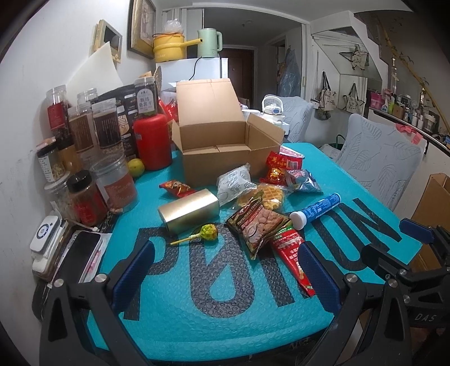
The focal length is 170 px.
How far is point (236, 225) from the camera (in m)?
0.264
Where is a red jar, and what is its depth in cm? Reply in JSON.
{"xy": [152, 130], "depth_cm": 40.9}
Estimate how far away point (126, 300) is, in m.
0.064
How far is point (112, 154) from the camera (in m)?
0.316
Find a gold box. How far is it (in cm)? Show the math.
Location: (191, 211)
Edges: (184, 197), (196, 226)
Apparent span = √((196 - 184)² + (226 - 197)²) = 31 px
Actual span ≈ 5.5 cm
Depth = focal length × actual span / apparent span = 170 × 5.5 / 31 = 30.2 cm
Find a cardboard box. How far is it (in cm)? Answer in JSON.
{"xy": [213, 136], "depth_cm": 57.5}
